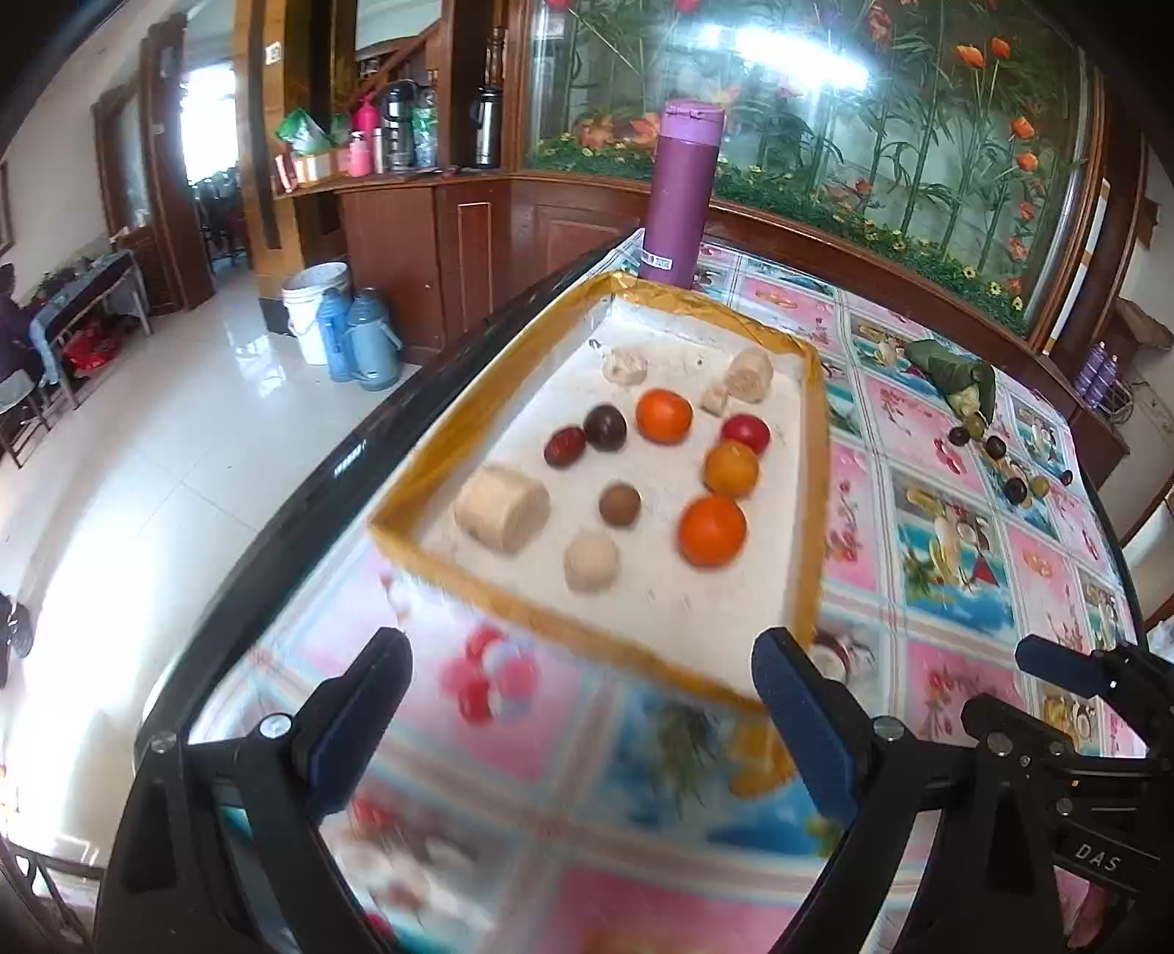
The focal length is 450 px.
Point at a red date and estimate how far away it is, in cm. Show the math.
Position in the image: (563, 446)
Opposite edges: (552, 467), (579, 426)
Apparent span = √((579 - 552)² + (467 - 426)²) = 49 px
Physical span ≈ 2.9 cm
Depth = focal length · physical span / apparent span = 450 · 2.9 / 49 = 26.6 cm
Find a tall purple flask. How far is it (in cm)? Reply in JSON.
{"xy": [682, 197], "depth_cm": 36.7}
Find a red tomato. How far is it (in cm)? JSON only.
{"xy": [745, 434], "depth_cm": 25.5}
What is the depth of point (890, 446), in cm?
30.6
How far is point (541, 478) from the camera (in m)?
0.25
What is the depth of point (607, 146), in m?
1.02
